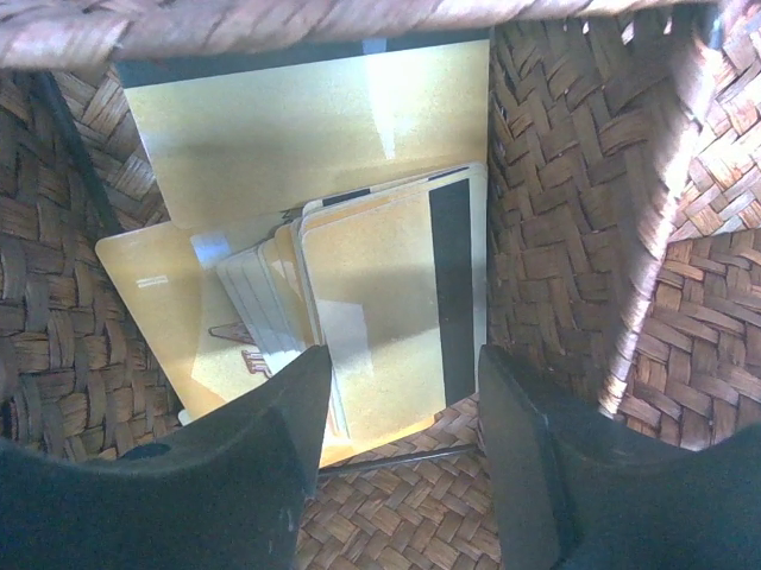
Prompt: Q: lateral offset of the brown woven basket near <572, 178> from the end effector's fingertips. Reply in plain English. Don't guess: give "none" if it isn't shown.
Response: Maybe 39 millimetres to the right.

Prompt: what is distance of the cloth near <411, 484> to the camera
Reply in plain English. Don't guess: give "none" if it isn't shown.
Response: none

